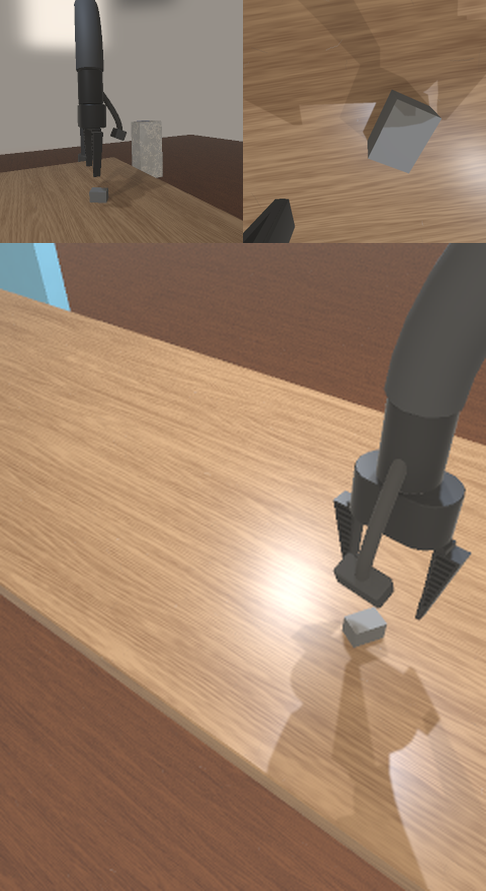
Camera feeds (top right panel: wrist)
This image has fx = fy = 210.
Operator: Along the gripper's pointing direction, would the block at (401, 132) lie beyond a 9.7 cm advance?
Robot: No
